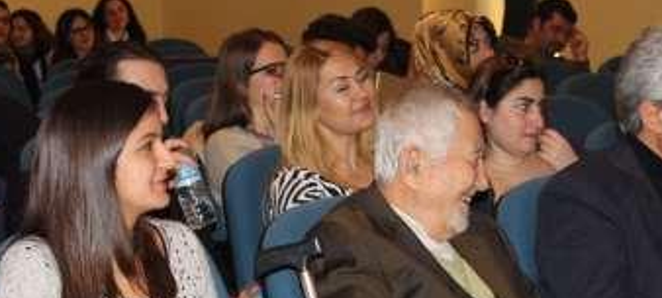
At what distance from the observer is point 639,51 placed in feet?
13.1

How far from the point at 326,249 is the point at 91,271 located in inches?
21.5

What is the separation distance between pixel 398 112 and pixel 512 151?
151 centimetres

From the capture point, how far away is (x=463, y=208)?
142 inches

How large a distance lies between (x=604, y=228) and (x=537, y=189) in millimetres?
247

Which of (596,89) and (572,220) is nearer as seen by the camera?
(572,220)

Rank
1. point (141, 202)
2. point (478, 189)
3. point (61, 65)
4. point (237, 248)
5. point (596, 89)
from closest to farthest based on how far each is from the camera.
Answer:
point (141, 202) < point (478, 189) < point (237, 248) < point (596, 89) < point (61, 65)

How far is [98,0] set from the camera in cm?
1311

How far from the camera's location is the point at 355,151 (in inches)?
188

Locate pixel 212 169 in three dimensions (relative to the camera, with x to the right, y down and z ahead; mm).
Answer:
(-335, 58, 5416)

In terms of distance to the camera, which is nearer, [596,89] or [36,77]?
[596,89]

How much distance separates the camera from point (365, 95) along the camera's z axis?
4747mm

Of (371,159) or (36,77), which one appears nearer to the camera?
(371,159)

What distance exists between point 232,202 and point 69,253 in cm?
168

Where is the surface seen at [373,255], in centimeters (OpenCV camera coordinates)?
(7, 19, 340)

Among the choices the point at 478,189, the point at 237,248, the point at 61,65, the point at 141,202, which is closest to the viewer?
the point at 141,202

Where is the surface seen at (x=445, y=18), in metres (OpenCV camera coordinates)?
(0.43, -0.49, 7.21)

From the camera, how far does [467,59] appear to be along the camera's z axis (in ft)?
23.3

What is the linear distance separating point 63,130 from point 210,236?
1.90 meters

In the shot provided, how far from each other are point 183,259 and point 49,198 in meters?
0.29

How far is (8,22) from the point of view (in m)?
11.5

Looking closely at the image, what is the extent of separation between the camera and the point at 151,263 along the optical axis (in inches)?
124

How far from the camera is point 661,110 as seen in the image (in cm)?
396
